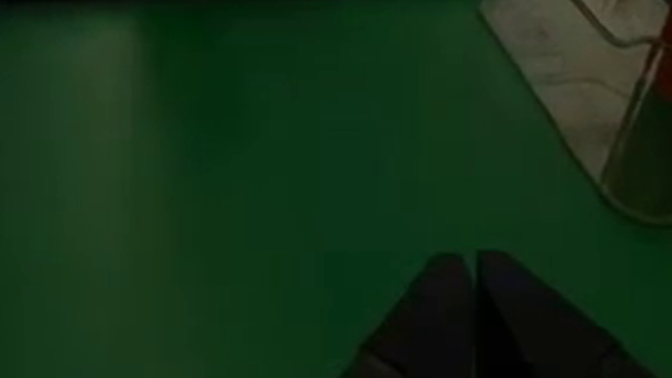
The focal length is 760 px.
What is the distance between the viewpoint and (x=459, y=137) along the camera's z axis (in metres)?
0.426

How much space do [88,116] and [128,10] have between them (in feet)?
0.357

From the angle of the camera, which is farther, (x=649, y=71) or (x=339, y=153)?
(x=649, y=71)

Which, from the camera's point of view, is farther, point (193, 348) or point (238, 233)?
point (238, 233)

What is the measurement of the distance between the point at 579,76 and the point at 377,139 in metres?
0.150

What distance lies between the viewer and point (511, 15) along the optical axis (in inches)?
20.56

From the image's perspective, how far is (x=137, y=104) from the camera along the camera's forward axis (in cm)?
43.0

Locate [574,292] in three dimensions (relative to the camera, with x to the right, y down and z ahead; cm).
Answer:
(11.1, 4.8, 35.0)

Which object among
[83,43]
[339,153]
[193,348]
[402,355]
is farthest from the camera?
[83,43]

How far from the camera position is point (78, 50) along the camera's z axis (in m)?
0.465

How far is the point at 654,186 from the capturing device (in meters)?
0.403

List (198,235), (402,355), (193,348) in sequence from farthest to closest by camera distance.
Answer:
1. (198,235)
2. (193,348)
3. (402,355)

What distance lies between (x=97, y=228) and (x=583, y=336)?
318mm

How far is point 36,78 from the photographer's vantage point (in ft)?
1.450

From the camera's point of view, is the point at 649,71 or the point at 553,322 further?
the point at 649,71

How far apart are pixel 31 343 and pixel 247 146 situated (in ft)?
0.487

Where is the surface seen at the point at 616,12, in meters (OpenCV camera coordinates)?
(0.203, -0.127, 0.530)

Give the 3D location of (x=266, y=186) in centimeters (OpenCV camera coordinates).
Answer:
(-3.5, -0.2, 39.0)

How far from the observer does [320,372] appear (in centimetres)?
31.4

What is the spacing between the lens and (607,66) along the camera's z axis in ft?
1.585

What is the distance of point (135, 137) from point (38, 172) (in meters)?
0.051

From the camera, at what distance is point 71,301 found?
33.3cm

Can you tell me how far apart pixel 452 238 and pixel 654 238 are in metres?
0.105
